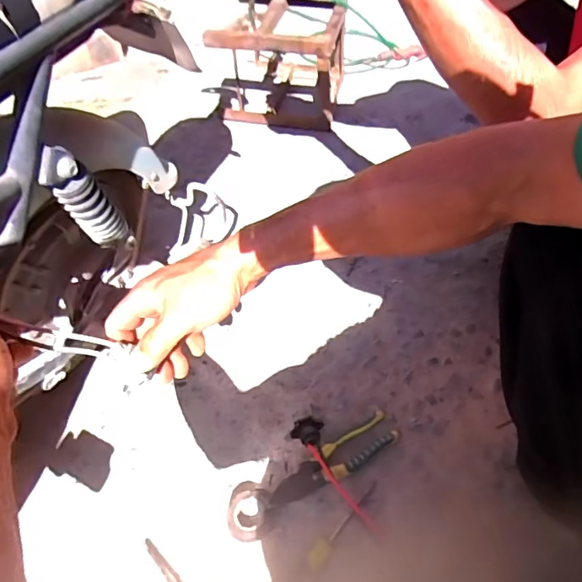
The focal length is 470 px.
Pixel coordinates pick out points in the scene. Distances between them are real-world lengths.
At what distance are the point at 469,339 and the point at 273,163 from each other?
2.039 ft

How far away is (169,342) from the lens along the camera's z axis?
0.396 metres

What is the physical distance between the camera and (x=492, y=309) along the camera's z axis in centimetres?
76.0

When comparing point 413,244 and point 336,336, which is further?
point 336,336

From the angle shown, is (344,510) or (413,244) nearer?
(413,244)

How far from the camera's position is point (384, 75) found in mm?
1349

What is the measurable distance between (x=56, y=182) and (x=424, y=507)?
56.2 centimetres

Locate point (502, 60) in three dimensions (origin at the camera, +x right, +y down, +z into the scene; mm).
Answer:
(188, -204, 396)

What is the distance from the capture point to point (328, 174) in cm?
105.7

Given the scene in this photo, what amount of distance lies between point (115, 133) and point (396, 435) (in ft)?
1.779

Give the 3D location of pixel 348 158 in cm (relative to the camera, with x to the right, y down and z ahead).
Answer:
(14.1, -31.4, 110.3)

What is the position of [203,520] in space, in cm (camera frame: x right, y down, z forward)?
(-10.6, 28.9, 61.6)

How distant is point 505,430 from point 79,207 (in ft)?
1.987

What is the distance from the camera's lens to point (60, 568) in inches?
23.48

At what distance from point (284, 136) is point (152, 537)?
86.5 cm

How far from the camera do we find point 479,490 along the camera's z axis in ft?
2.001

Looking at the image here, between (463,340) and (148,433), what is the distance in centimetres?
49.5

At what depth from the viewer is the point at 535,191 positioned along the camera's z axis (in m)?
0.326

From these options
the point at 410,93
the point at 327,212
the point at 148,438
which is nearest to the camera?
the point at 327,212

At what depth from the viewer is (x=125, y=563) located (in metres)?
0.596

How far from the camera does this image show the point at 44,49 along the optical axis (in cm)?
38.0

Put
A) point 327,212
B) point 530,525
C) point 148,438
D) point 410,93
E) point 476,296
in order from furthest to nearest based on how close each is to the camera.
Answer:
point 410,93 > point 476,296 > point 148,438 > point 530,525 > point 327,212

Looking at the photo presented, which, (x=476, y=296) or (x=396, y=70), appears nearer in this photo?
(x=476, y=296)
